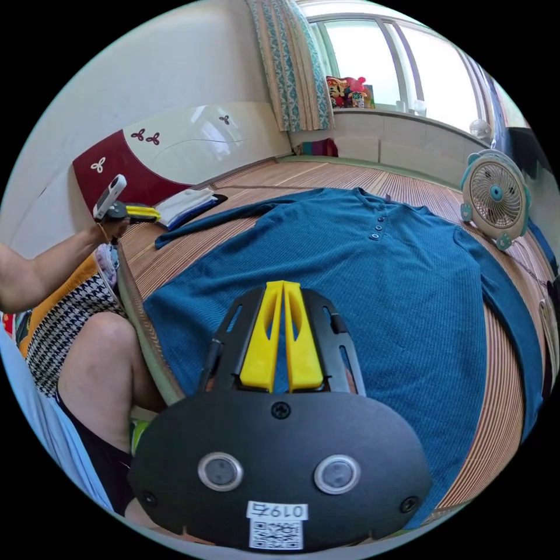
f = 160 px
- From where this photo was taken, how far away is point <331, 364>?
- 6.4 cm
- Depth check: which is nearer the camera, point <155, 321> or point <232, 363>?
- Point <232, 363>
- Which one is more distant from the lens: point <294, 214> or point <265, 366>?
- Point <294, 214>
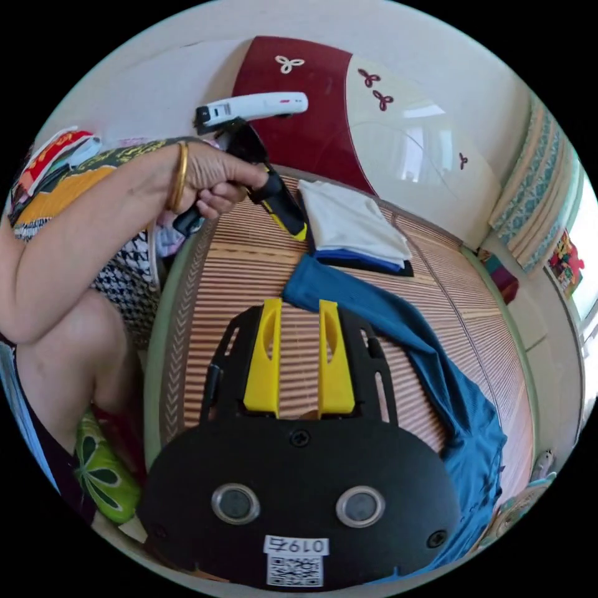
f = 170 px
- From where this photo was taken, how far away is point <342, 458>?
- 3.8 cm
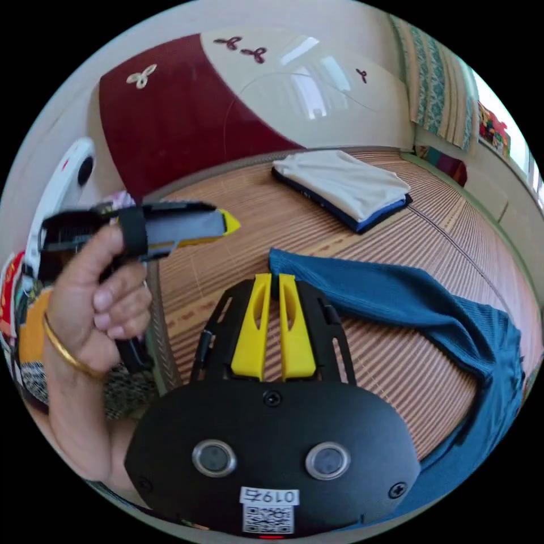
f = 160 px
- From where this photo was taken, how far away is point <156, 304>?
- 24.2 cm
